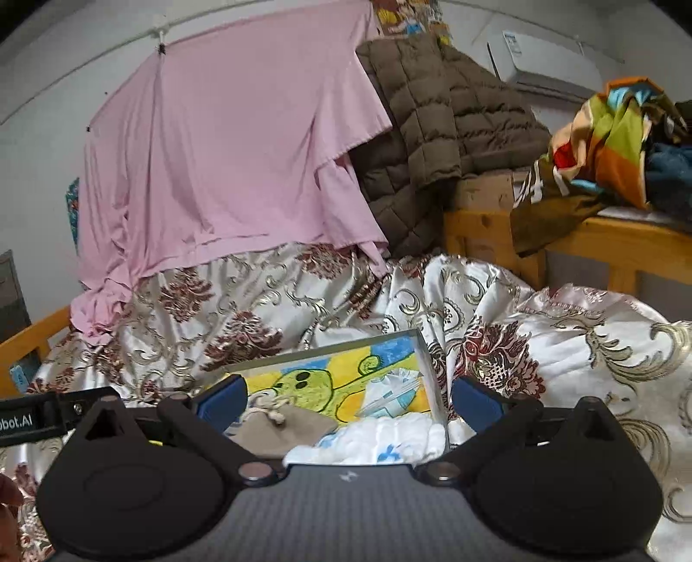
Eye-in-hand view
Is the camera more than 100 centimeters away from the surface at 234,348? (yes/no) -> no
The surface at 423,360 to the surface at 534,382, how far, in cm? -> Roughly 18.2 centimeters in a straight line.
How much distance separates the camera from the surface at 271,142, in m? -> Its depth is about 1.019 meters.
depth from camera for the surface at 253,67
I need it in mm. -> Its depth is about 954 millimeters.
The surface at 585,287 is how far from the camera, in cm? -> 34.7 centimeters from the camera.
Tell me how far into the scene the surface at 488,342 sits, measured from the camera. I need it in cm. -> Somewhere near 39.2 centimeters.
